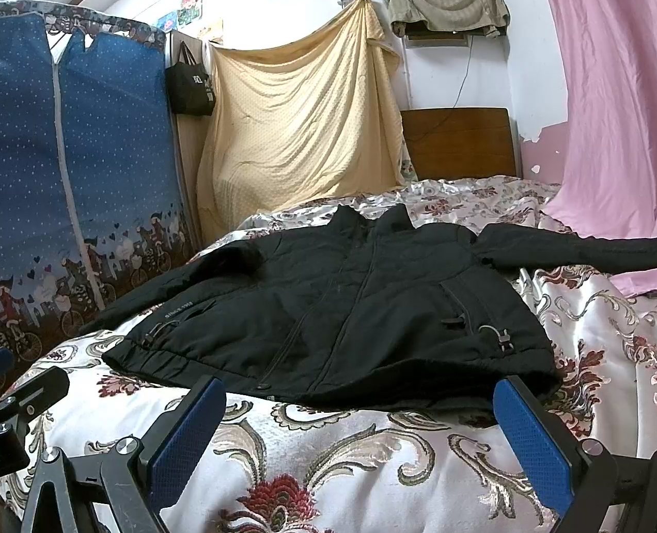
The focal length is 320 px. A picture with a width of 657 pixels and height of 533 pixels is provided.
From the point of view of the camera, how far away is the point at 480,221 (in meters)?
0.88

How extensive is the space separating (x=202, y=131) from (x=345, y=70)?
2.962 ft

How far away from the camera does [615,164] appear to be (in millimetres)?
574

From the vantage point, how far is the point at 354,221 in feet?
2.74

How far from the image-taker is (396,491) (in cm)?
12.4

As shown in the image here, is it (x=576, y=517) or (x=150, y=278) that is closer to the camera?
(x=576, y=517)

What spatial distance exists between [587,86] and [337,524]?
1.19m

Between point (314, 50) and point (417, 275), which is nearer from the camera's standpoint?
point (417, 275)

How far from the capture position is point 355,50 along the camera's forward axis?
162.0 centimetres

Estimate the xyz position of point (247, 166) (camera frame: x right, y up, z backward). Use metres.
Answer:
(-0.424, 0.518, -1.564)

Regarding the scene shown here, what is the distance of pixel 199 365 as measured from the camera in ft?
1.01

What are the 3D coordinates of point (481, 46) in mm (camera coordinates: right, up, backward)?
(965, 1498, -1563)

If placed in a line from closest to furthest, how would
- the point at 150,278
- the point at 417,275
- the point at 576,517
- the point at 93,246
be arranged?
the point at 576,517 < the point at 417,275 < the point at 93,246 < the point at 150,278

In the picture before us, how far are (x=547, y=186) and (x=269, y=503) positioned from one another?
147.9 centimetres

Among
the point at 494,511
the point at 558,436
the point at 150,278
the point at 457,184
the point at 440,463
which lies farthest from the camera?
the point at 457,184

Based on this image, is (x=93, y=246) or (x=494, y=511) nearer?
(x=494, y=511)

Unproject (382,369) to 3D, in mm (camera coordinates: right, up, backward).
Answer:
(42, -81, -239)

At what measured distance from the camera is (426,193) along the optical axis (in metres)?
1.56

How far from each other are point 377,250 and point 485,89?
1750mm

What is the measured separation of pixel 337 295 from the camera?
47.1 centimetres

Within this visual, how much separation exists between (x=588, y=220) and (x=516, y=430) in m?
0.89

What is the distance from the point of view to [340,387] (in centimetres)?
24.1

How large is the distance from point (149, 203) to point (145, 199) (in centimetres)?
3.0
